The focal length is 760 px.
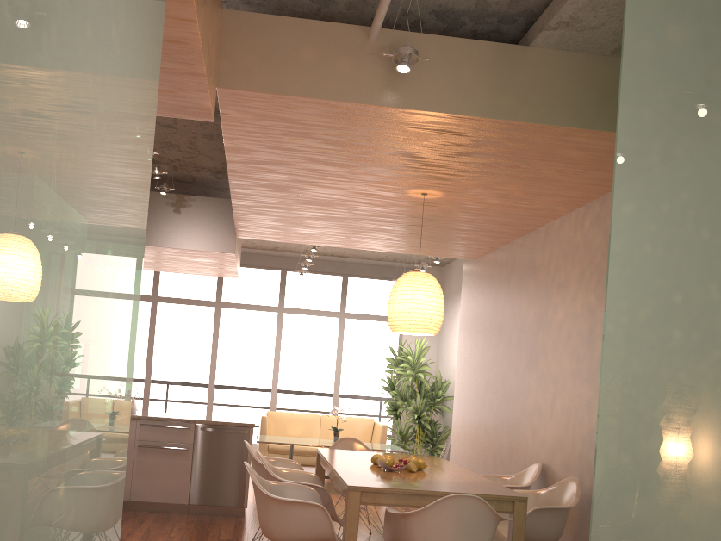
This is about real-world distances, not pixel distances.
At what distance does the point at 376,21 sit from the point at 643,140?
1464 mm

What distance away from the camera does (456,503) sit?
3.81 metres

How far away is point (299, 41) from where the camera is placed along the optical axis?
397 centimetres

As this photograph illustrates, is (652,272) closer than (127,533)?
Yes

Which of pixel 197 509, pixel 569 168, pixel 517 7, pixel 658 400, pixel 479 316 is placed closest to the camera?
pixel 658 400

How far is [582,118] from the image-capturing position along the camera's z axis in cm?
413

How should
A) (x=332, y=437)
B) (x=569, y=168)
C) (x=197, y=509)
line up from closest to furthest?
1. (x=569, y=168)
2. (x=197, y=509)
3. (x=332, y=437)

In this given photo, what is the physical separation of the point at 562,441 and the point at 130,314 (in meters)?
4.45

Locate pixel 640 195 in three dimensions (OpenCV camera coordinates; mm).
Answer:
(1059, -280, 2979)

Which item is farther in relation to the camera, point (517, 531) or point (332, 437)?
point (332, 437)

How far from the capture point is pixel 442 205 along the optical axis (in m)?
6.01

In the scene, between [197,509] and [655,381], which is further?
[197,509]

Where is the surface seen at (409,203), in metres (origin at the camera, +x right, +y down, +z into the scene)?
(0.38, -0.51, 6.03)

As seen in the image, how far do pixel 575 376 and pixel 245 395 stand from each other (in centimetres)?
762

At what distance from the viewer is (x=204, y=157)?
7349 mm

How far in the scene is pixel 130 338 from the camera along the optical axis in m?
1.78

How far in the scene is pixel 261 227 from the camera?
7427mm

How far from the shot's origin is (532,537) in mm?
4686

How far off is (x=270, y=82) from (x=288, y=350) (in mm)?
8752

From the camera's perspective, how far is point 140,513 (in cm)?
677

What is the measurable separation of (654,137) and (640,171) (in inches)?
5.6

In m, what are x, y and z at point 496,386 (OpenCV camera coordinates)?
(1.29, 1.10, 7.18)

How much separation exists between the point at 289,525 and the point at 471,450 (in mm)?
3935
